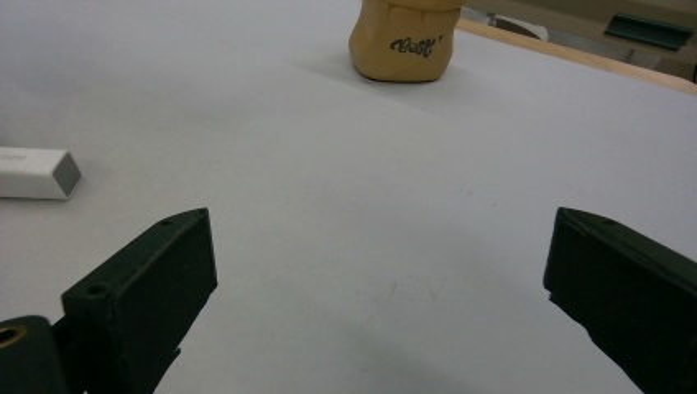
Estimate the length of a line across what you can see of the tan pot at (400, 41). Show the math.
Physical span ≈ 7.9 cm
Edges: (349, 41), (451, 41)
Apparent span = 451 − 349 = 102 px
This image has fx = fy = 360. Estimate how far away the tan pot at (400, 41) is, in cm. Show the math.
Distance = focal length × physical span ÷ apparent span = 360 × 7.9 ÷ 102 = 27.9 cm
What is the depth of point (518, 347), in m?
0.148
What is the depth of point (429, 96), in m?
0.279
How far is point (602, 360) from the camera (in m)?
0.147
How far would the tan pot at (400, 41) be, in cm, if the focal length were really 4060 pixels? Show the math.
Distance = focal length × physical span ÷ apparent span = 4060 × 7.9 ÷ 102 = 314.5 cm
